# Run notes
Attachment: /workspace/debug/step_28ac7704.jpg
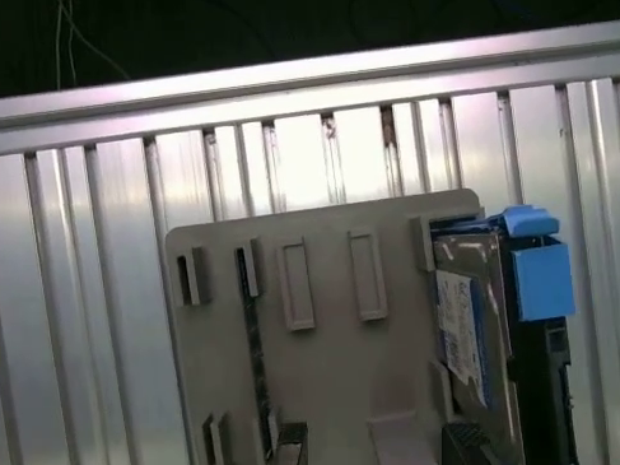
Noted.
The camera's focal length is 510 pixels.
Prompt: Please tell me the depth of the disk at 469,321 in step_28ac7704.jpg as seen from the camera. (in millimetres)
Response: 233 mm

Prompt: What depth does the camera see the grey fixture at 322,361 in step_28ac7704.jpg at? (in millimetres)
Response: 331 mm

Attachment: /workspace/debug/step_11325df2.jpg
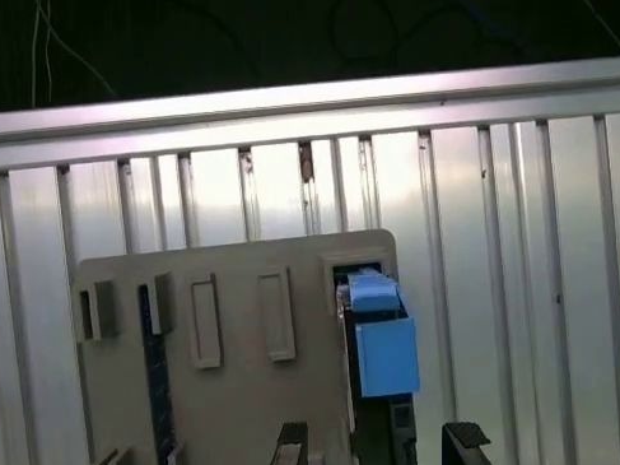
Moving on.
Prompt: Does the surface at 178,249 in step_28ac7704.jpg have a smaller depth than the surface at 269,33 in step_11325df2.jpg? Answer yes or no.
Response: yes

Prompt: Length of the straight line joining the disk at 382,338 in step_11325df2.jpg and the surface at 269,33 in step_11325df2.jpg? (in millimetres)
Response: 1133 mm

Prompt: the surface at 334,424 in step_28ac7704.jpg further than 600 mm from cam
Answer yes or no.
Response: no

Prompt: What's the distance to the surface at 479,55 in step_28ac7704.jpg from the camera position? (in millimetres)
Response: 336 mm

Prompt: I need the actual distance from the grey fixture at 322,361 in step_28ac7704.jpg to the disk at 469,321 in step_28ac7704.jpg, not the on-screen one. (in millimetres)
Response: 126 mm

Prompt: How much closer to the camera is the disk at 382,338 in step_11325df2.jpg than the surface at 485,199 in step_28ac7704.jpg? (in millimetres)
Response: 162 mm

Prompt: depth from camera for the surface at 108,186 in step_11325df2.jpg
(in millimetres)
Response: 343 mm

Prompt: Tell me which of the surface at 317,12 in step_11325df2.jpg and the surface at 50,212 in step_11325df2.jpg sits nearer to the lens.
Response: the surface at 50,212 in step_11325df2.jpg

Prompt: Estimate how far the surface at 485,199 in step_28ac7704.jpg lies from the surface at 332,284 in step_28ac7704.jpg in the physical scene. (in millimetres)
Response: 118 mm

